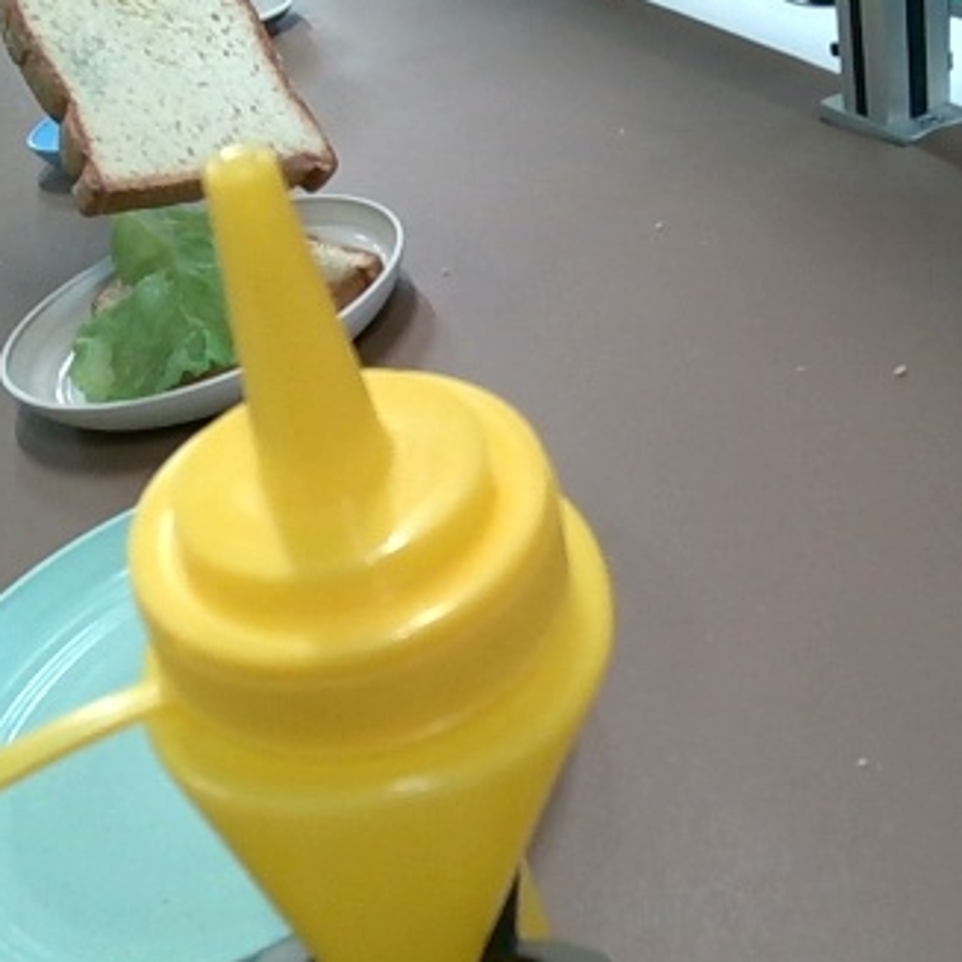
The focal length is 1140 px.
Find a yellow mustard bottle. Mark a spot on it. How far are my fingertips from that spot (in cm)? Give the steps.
Where the fingertips would meet: pixel (461, 898), depth ≈ 16.4 cm
Yellow mustard bottle: pixel (369, 581), depth ≈ 8.7 cm
Ahead = object depth - fingertip depth = 8.7 - 16.4 = -7.7 cm
Right of the fingertips ≈ -0.2 cm
Down from the fingertips ≈ -5.2 cm
Distance = sqrt(ahead^2 + right^2 + down^2) = sqrt((-7.7)^2 + (-0.2)^2 + (-5.2)^2) = 9.3 cm
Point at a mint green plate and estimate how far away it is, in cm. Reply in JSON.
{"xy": [80, 878], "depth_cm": 29.5}
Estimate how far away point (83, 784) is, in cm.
32.2
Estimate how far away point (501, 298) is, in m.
0.520
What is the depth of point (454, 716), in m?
0.092
